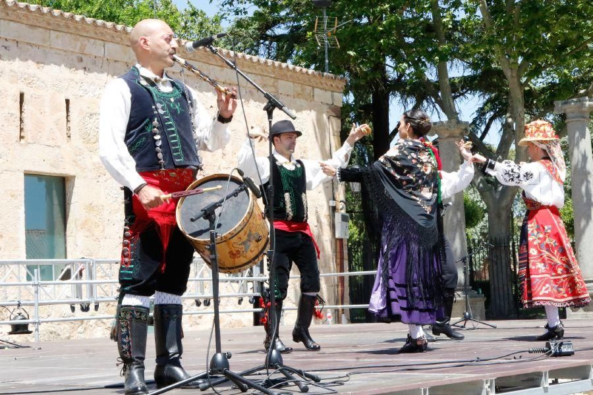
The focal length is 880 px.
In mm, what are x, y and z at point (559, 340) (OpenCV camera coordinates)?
(1888, 1028, 6316)

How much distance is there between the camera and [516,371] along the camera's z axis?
15.3 feet

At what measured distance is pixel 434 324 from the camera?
311 inches

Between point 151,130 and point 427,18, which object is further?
point 427,18

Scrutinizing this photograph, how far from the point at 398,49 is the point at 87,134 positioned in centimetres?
794

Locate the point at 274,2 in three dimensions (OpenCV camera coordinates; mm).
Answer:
(-536, -4730, 21391)

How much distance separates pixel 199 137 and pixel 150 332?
769cm

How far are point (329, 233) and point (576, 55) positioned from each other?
611cm

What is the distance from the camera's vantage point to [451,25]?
60.7 feet

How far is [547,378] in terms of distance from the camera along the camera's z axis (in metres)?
4.87

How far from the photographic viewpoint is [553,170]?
23.7 feet

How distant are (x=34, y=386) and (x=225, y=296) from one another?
797 cm

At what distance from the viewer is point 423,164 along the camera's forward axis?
6695mm

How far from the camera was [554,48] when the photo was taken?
17.6m

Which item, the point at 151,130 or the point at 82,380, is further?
the point at 82,380

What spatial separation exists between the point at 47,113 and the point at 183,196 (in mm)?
9248

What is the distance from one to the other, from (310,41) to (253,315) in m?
6.77

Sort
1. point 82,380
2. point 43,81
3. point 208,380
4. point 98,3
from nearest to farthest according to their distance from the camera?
point 208,380
point 82,380
point 43,81
point 98,3

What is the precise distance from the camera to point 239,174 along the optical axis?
15.2 ft

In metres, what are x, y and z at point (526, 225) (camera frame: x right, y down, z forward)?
(1.92, 0.23, 7.35)

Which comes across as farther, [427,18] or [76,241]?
[427,18]

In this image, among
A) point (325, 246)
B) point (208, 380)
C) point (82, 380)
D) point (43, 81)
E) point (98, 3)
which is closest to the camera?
point (208, 380)

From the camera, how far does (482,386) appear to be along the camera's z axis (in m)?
4.40
